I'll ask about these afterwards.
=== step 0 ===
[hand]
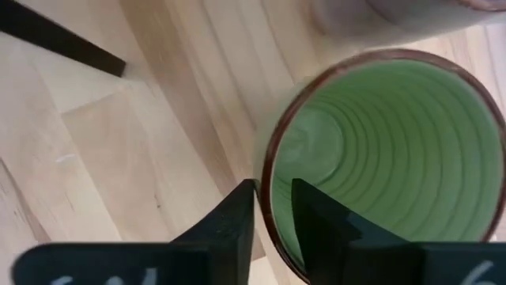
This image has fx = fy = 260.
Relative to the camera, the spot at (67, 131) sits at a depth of 17.6cm.
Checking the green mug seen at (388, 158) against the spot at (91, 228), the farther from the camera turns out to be the spot at (91, 228).
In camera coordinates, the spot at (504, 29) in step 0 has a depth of 20.1cm.
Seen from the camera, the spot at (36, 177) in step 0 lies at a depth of 17.8cm.
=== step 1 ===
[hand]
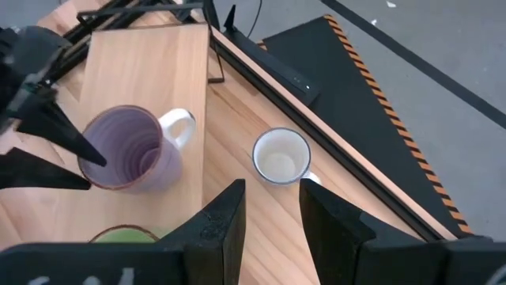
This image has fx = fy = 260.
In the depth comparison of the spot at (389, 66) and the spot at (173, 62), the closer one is the spot at (173, 62).
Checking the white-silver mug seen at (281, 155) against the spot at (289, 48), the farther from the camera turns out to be the spot at (289, 48).
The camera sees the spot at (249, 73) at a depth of 53.9cm.
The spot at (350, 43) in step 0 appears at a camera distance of 18.4cm.
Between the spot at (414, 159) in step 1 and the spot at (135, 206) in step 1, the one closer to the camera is the spot at (135, 206) in step 1.
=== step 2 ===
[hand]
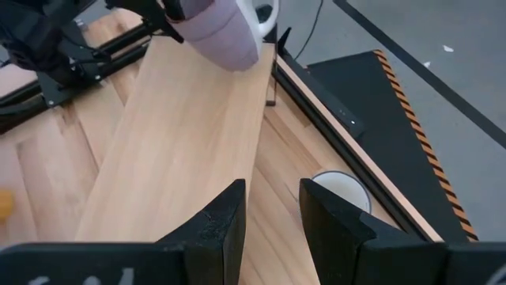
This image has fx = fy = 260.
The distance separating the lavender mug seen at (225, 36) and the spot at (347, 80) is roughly 142.4cm.
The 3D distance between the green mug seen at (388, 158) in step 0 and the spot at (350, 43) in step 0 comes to 9.3cm.
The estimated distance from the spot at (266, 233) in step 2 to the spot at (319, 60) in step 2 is 144.8cm.
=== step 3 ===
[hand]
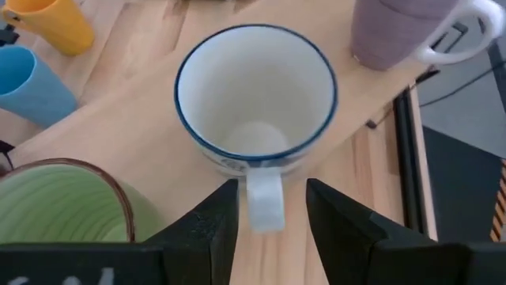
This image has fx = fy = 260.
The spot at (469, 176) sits 125.6cm from the camera.
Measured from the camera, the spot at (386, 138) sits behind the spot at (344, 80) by 13.4cm.
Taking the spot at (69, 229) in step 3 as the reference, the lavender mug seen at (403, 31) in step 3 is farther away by 4.5cm.
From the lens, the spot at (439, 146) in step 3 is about 132.1cm away.
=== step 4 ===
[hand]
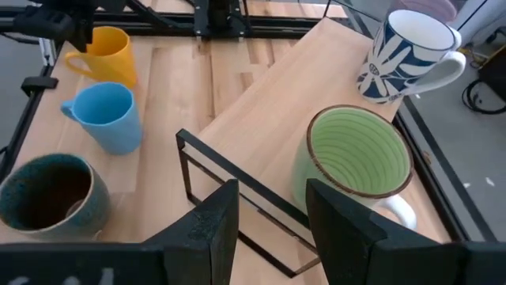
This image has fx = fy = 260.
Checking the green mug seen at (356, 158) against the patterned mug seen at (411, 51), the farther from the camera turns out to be the patterned mug.
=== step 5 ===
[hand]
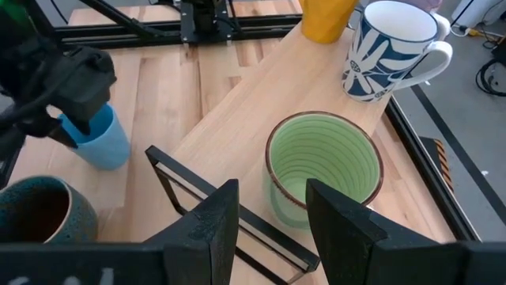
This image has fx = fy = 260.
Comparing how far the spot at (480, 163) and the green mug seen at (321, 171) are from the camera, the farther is the spot at (480, 163).
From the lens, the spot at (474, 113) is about 179.3cm away.
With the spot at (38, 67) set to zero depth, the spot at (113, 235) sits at 14.4cm.
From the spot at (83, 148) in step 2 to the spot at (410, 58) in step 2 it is 180.6cm.
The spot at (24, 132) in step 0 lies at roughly 17.3cm from the camera.
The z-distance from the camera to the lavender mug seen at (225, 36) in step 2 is 27.3cm.
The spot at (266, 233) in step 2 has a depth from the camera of 42.5cm.
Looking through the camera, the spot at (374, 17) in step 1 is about 166.2cm away.
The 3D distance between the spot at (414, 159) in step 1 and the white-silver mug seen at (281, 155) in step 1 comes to 127.3cm.
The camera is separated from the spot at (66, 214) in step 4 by 38.0cm.
